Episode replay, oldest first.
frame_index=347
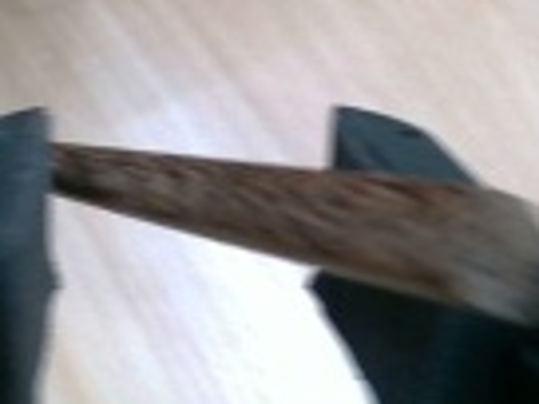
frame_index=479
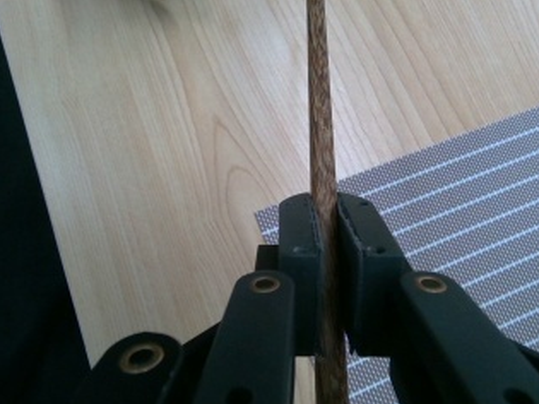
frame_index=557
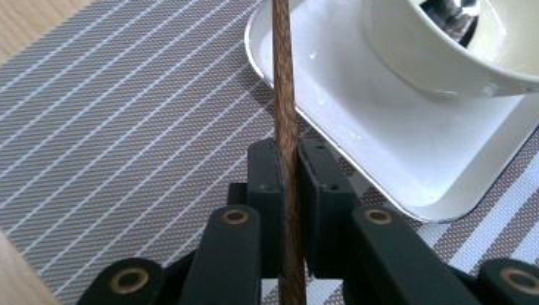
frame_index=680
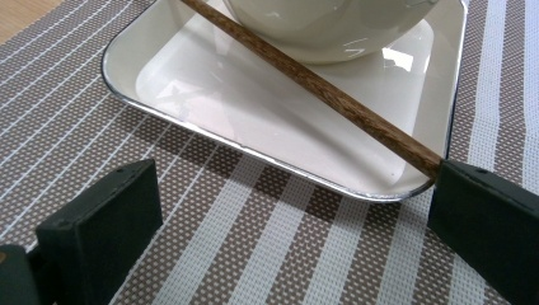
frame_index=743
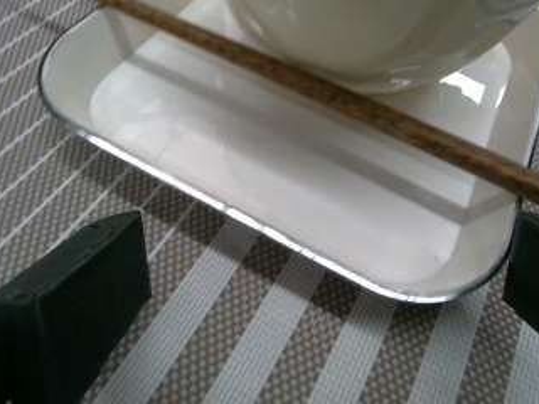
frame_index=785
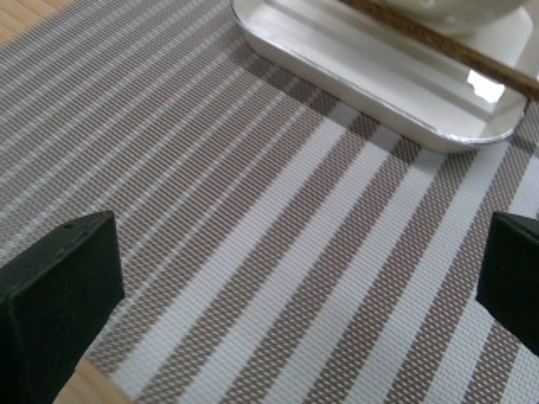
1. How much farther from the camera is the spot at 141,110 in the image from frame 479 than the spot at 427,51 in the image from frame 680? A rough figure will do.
6 centimetres
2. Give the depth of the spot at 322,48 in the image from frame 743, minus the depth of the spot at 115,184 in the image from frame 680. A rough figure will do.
3 centimetres
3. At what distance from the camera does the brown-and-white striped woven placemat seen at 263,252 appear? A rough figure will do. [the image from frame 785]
14 centimetres
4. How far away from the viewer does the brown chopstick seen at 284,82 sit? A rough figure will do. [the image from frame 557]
11 centimetres
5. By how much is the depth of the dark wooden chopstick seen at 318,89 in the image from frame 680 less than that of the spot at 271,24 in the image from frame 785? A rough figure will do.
10 centimetres
